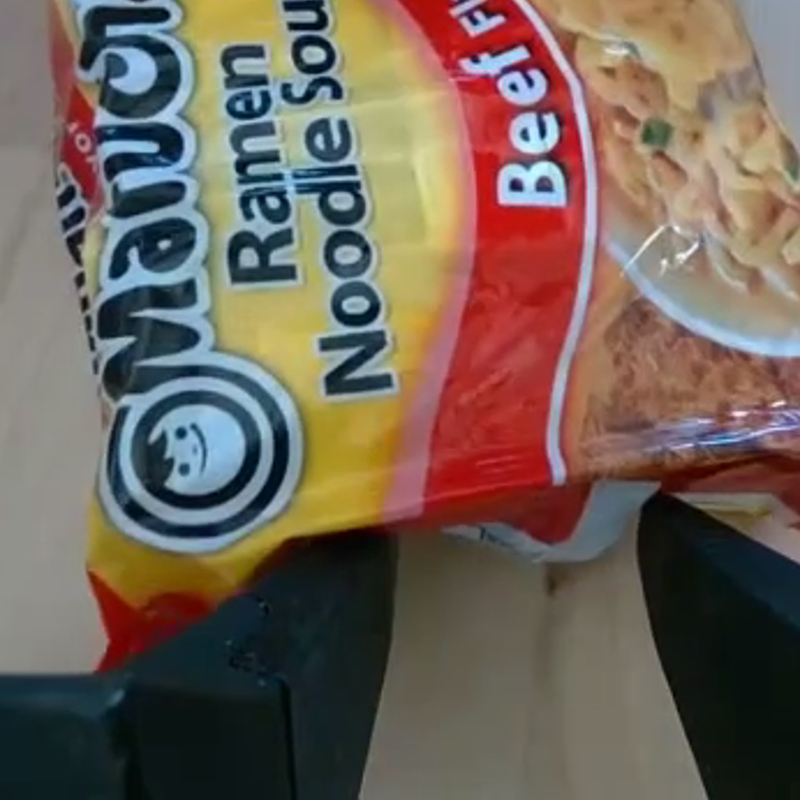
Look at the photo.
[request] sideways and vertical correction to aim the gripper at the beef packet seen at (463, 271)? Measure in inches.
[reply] 0.3 in to the left, then 1.5 in up
